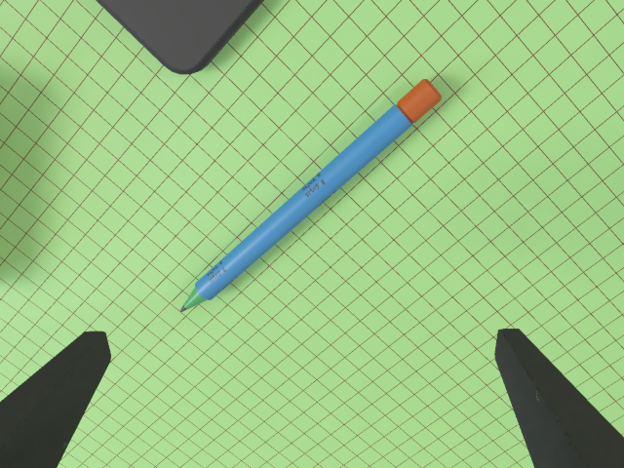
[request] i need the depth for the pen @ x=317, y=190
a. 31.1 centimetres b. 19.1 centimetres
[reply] b. 19.1 centimetres
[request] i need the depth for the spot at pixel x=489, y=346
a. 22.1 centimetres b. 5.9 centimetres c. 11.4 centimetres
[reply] a. 22.1 centimetres
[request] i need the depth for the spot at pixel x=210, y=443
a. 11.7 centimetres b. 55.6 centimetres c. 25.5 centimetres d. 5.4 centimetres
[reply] c. 25.5 centimetres
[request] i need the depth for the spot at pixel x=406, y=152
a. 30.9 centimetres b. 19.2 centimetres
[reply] b. 19.2 centimetres
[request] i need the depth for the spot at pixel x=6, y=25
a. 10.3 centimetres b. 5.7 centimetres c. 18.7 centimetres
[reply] c. 18.7 centimetres
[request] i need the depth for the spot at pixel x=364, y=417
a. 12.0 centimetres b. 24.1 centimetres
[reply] b. 24.1 centimetres
